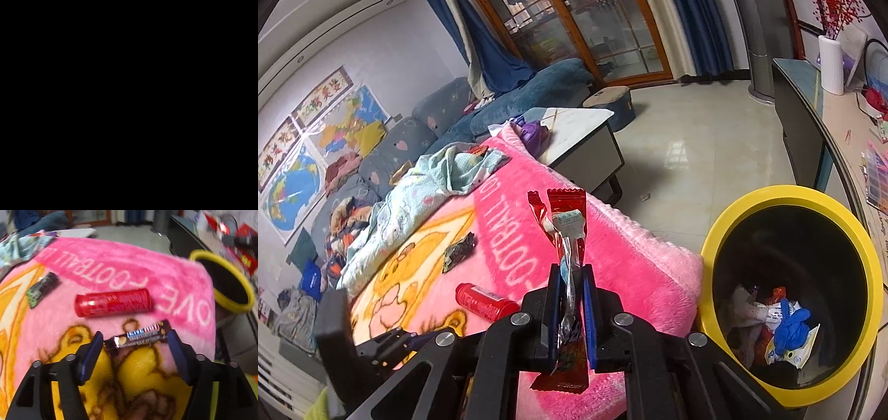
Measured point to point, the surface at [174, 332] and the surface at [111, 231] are 197.5 cm apart.
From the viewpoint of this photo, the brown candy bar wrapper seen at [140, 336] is 13.6 cm away.
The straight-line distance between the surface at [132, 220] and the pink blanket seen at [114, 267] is 192.9 cm.
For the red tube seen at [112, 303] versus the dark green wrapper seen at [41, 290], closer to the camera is the red tube.
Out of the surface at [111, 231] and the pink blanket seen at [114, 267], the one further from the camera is the surface at [111, 231].
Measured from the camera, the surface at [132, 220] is 154.1 cm away.
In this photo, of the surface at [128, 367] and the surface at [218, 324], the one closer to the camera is the surface at [128, 367].
